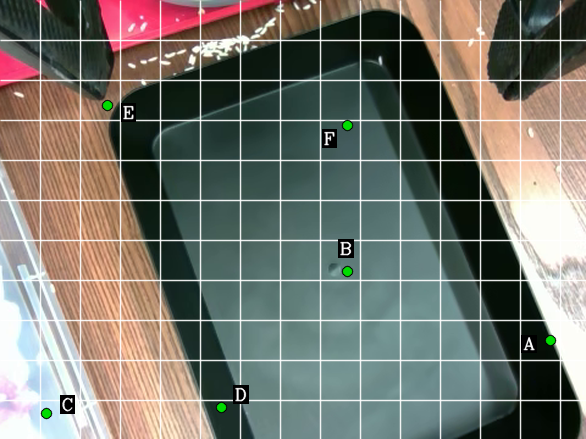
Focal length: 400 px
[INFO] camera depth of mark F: 26.6 centimetres
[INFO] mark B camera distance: 25.5 centimetres
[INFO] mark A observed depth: 21.7 centimetres
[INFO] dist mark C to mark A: 29.3 centimetres
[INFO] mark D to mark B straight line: 11.1 centimetres
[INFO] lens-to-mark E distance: 26.4 centimetres
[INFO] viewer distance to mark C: 23.4 centimetres
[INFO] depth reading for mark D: 23.1 centimetres
